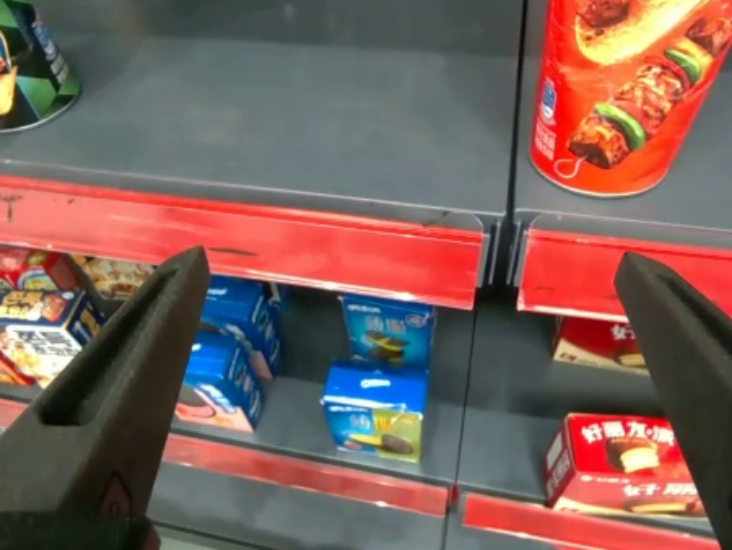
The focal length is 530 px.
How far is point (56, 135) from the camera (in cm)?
30.4
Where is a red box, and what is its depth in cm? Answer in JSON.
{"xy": [614, 462], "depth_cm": 44.5}
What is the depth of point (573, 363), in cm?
60.3
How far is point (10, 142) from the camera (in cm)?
30.2
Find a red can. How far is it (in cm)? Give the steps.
Location: (638, 41)
Edge pixels: (541, 77), (702, 96)
Span in the image = √((702 - 541)² + (96 - 77)²) = 162 px
Physical span ≈ 6.2 cm
Distance = focal length × physical span / span in the image = 530 × 6.2 / 162 = 20.3 cm
